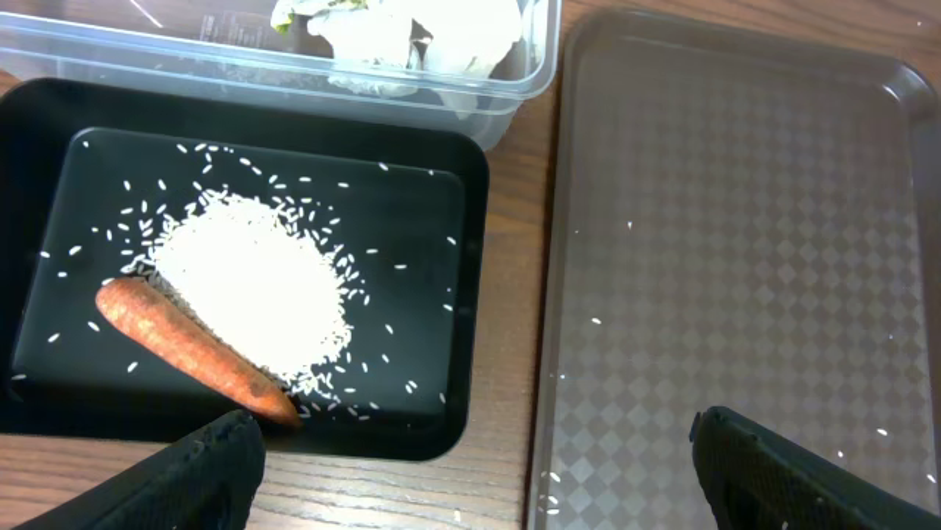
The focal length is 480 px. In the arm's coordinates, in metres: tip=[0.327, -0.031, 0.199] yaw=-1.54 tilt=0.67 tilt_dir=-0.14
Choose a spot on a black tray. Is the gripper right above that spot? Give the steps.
Black tray: pixel (90, 137)
Spot straight below the gripper: (426, 386)
Offset right in the image: about -0.214 m
Offset up in the image: about 0.150 m
Image right, in the arm's axes = (cos(yaw), sin(yaw)) = (cos(-1.54), sin(-1.54)) = (0.031, -1.000)
Image up, in the arm's axes = (-sin(yaw), cos(yaw)) = (1.000, 0.031)
Move = offset right * image right + offset up * image up = -0.214 * (0.031, -1.000) + 0.150 * (1.000, 0.031) = (0.143, 0.219) m
New position = tip + move = (0.327, -0.031) + (0.143, 0.219) = (0.470, 0.188) m
Length of the move = sqrt(0.143^2 + 0.219^2) = 0.262 m
Lined up (within 0.02 m)? 0.262 >= 0.02, so no
